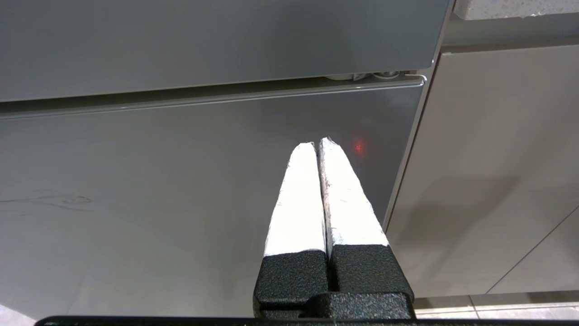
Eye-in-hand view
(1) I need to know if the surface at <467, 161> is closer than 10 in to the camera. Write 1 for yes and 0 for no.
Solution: 0
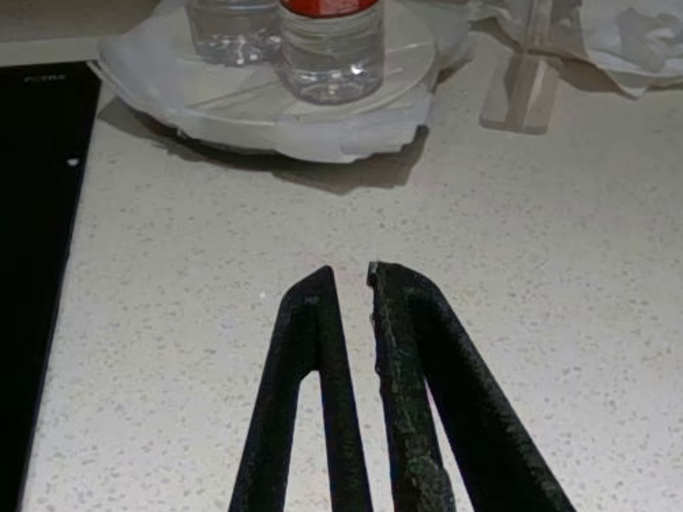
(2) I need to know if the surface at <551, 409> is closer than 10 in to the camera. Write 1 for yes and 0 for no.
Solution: 0
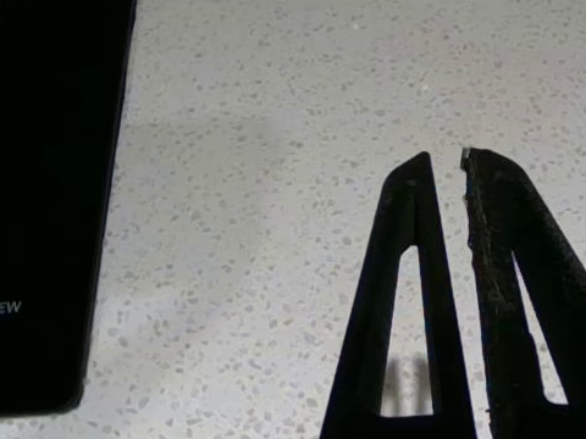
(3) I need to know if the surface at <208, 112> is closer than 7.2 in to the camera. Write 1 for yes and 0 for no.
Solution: 0
